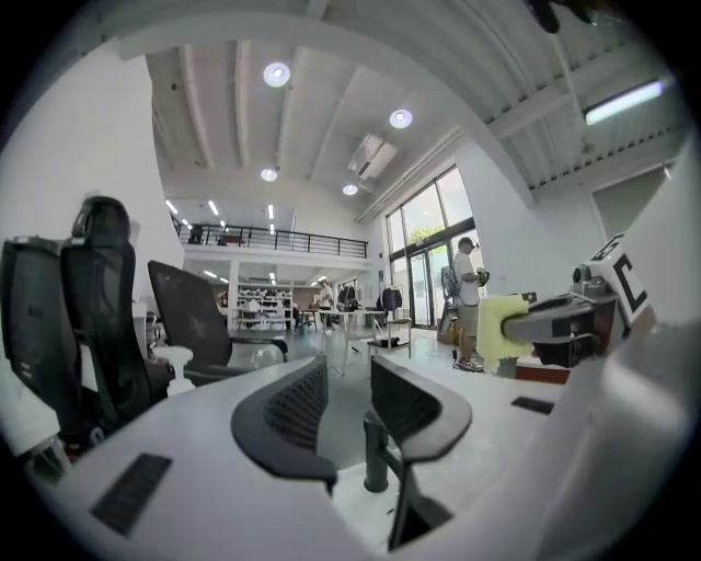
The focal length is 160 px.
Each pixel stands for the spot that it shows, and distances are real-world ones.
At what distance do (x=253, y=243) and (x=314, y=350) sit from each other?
4.654 meters

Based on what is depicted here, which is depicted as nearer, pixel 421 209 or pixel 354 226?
pixel 421 209

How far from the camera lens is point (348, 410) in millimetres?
1142

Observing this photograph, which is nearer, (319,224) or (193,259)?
(193,259)

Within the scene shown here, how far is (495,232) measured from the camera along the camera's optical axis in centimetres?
256.7

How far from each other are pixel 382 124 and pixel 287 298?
6.227 meters

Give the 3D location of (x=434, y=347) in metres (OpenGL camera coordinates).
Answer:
(1.638, -1.352, -2.801)

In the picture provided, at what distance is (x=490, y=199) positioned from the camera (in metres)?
2.612

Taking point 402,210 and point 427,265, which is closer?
point 427,265

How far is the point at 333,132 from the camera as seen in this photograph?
403.9 centimetres

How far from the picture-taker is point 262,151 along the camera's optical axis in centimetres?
455.6

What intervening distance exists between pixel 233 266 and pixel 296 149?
442.9 centimetres

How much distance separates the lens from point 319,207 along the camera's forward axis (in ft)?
20.730

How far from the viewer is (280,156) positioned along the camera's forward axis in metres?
4.710

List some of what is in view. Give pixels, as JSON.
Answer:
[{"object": "faucet", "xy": [376, 450]}]

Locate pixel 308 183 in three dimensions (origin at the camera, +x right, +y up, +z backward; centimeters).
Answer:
(-158.8, 375.4, -606.4)

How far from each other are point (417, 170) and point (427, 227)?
1734mm

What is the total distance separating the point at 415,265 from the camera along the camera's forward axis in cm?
507.0
